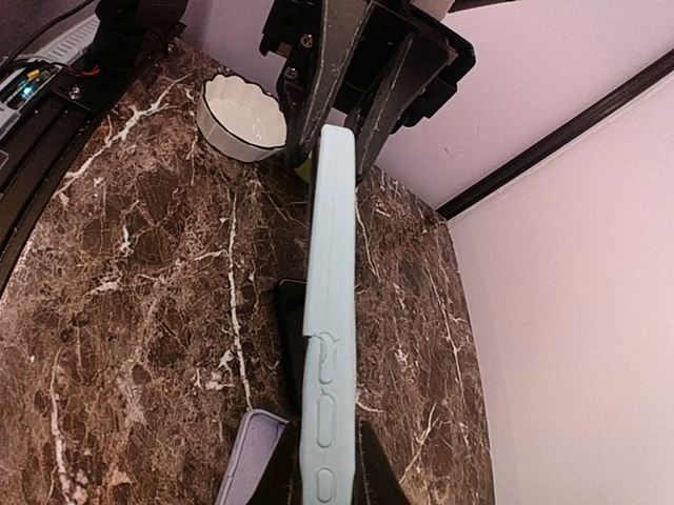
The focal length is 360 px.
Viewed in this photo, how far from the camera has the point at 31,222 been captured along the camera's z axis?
23.3 cm

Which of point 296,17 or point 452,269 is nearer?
point 296,17

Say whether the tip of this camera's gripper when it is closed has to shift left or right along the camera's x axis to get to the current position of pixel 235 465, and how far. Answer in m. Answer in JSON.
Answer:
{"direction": "left", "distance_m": 0.075}

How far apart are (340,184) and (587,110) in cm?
83.2

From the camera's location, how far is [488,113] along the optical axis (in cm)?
66.1

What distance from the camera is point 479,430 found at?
0.530m

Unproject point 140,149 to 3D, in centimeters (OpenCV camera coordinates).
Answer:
(-20.3, -11.2, 34.6)

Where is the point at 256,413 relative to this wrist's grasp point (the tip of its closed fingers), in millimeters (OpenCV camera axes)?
(-63, 90, 200)

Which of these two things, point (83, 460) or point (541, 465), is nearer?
point (83, 460)

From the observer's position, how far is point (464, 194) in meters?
0.836

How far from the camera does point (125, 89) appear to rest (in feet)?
1.192

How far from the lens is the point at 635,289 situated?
18.21 inches

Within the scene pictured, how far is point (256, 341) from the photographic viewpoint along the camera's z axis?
13.43 inches

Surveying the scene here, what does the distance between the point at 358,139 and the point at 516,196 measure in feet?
2.466

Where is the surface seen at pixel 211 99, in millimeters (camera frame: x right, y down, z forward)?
(-152, -201, 427)

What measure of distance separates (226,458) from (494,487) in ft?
1.714

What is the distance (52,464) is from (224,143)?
1.225 feet

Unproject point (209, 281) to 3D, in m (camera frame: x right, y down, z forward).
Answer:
(-0.114, 0.027, 0.337)

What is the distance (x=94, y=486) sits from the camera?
181 mm

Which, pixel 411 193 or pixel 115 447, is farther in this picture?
pixel 411 193

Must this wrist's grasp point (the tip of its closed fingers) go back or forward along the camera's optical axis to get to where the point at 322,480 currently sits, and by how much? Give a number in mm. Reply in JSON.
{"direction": "back", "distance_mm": 29}

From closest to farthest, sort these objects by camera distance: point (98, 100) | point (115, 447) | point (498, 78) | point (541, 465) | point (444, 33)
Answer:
point (444, 33), point (115, 447), point (98, 100), point (541, 465), point (498, 78)

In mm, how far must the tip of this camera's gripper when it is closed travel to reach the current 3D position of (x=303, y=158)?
89

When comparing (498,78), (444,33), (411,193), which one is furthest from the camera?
(411,193)

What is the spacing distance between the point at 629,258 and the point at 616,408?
0.265m

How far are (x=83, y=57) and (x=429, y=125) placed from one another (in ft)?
2.055

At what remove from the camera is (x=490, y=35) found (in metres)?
0.525
